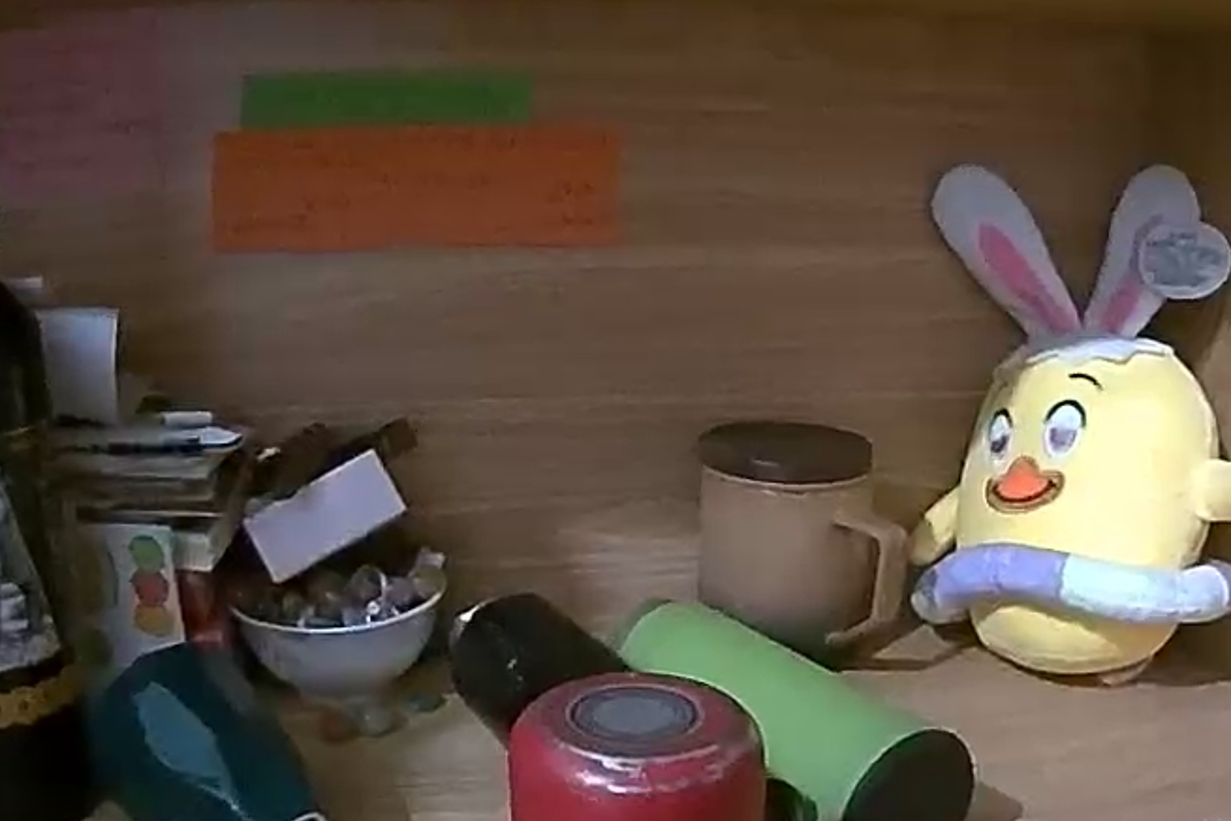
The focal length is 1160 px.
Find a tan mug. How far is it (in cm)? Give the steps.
Pixel: (784, 532)
Edges: (698, 539), (904, 539)
Span in the image = 904 − 698 = 206 px
Actual span ≈ 10.3 cm
Depth = focal length × actual span ÷ span in the image = 1160 × 10.3 ÷ 206 = 58.0 cm
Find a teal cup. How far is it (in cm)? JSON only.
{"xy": [220, 776], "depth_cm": 36.3}
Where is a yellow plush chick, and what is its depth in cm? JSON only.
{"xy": [1075, 513], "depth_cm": 53.5}
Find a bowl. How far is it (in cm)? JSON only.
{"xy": [342, 650], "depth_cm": 49.8}
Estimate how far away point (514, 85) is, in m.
0.547
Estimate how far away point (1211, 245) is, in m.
0.569
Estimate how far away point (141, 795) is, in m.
0.367
